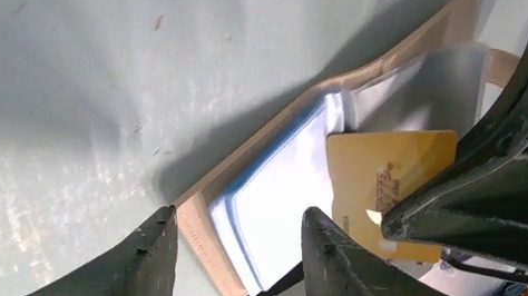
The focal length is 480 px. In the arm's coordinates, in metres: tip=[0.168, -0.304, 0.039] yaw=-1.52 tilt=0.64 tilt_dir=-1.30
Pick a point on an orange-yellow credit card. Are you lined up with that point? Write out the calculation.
Orange-yellow credit card: pixel (383, 164)
Spot straight below the gripper: (187, 162)
Gap right in the picture: about 0.087 m
Gap up in the picture: about -0.034 m
Picture right, in the arm's axes = (cos(yaw), sin(yaw)) = (cos(-1.52), sin(-1.52)) = (0.051, -0.999)
Picture up, in the arm's axes = (-sin(yaw), cos(yaw)) = (0.999, 0.051)
Move = gap right * picture right + gap up * picture up = 0.087 * (0.051, -0.999) + (-0.034) * (0.999, 0.051) = (-0.030, -0.089) m
Target = tip + move = (0.168, -0.304) + (-0.030, -0.089) = (0.138, -0.393) m
Distance to move = sqrt((-0.030)^2 + (-0.089)^2) = 0.094 m
Lined up (within 0.02 m)? 0.094 >= 0.02, so no
